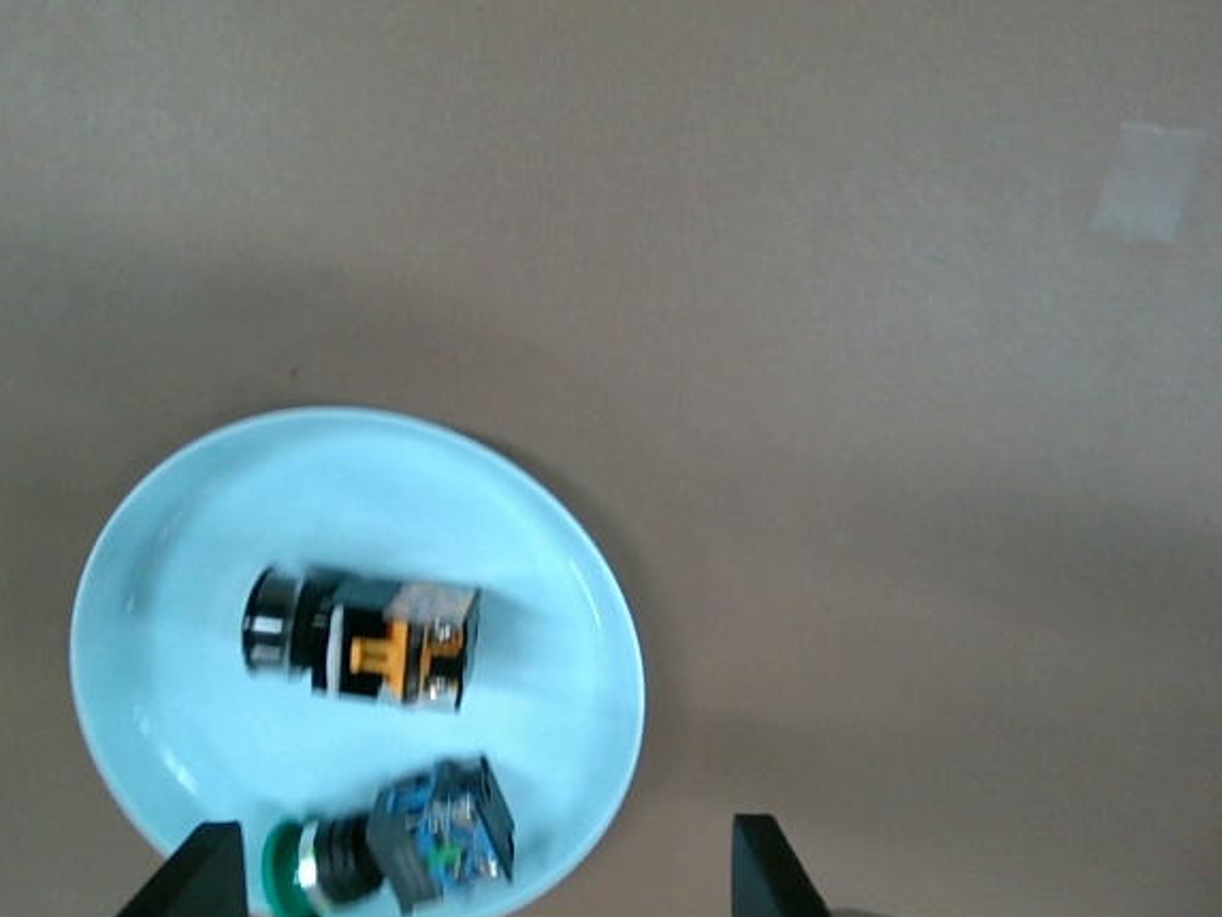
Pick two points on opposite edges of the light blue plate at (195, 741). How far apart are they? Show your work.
True size ≈ 18.6 cm
Edges: (113, 515), (604, 827)
Size in pixels = √((604 − 113)² + (827 − 515)²) = 582 px
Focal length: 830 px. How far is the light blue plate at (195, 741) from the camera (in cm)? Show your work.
Distance = focal length × true size ÷ size in pixels = 830 × 18.6 ÷ 582 = 26.5 cm
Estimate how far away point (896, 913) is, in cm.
29.6
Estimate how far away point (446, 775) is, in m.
0.278
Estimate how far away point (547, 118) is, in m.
0.234
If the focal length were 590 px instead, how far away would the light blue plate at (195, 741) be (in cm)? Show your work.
Distance = focal length × true size ÷ size in pixels = 590 × 18.6 ÷ 582 = 18.9 cm
